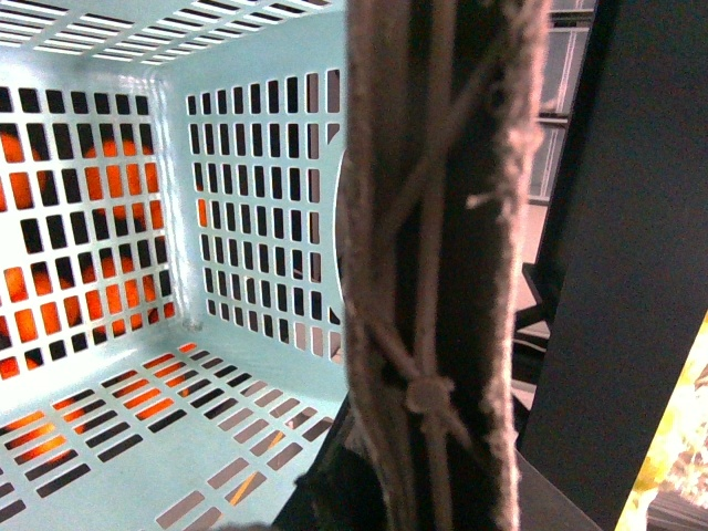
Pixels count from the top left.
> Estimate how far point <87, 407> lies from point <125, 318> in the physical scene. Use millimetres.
Roughly 68 mm in a straight line.
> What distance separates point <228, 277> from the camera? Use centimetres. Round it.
About 33 cm.
